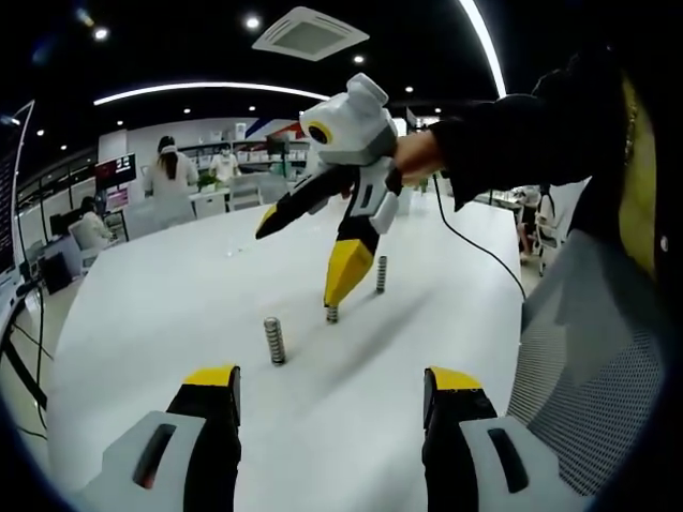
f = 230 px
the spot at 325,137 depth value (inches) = 7
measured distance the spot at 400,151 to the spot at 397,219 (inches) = 26
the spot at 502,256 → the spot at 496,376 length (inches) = 17
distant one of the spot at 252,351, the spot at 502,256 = spot at 502,256
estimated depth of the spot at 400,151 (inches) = 8
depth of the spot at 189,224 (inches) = 34
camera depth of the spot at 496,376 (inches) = 7
